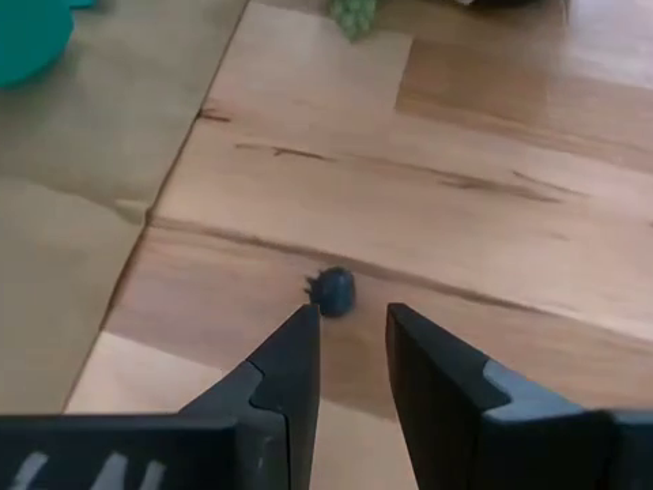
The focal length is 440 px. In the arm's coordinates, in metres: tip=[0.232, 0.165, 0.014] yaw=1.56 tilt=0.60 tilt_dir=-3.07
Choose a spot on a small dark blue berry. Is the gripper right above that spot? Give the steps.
Small dark blue berry: pixel (336, 289)
Where the gripper would land: (357, 327)
Offset right in the picture: about -0.006 m
Offset up in the picture: about 0.011 m
Picture right, in the arm's axes = (cos(yaw), sin(yaw)) = (cos(1.56), sin(1.56)) = (0.011, 1.000)
Picture up, in the arm's axes = (-sin(yaw), cos(yaw)) = (-1.000, 0.011)
Move = offset right * picture right + offset up * picture up = -0.006 * (0.011, 1.000) + 0.011 * (-1.000, 0.011) = (-0.011, -0.006) m
Target = tip + move = (0.232, 0.165) + (-0.011, -0.006) = (0.221, 0.159) m
Distance to move = sqrt((-0.011)^2 + (-0.006)^2) = 0.013 m
Lined up (within 0.02 m)? 0.013 < 0.02, so yes
